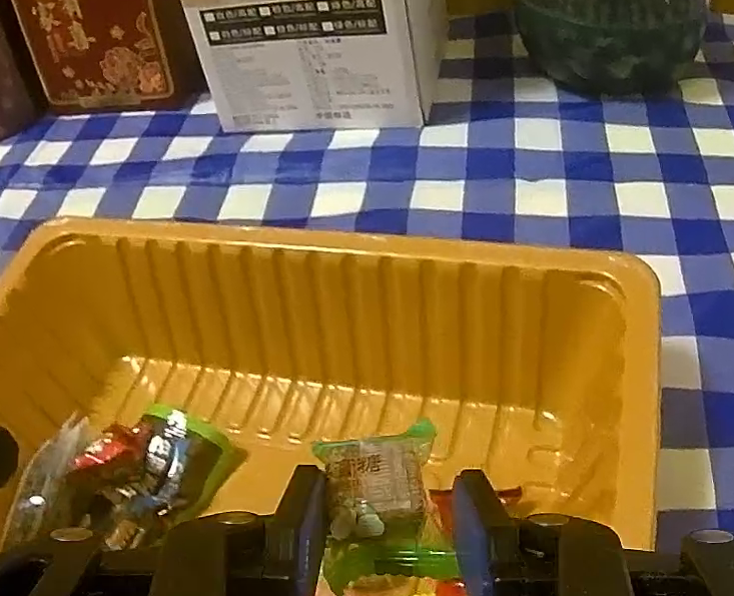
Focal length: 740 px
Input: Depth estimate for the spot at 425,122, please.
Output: 44.7 cm
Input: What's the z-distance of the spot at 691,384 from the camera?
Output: 29.6 cm
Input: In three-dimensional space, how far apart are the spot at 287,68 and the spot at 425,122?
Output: 8.9 cm
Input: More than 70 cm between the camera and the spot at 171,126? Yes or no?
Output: no
